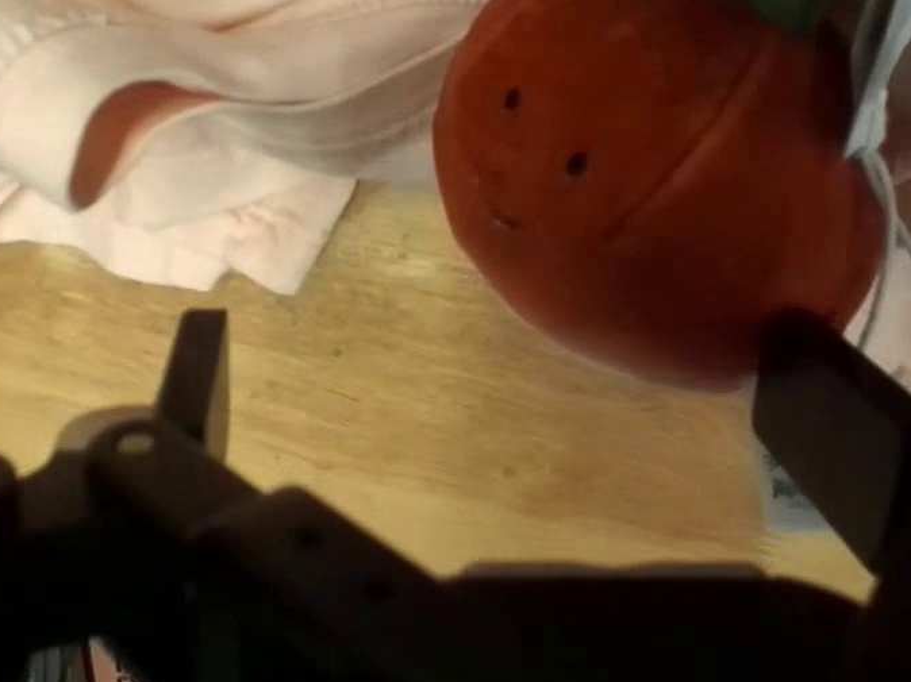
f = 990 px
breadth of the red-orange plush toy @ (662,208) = 75 mm
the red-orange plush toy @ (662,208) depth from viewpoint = 148 mm
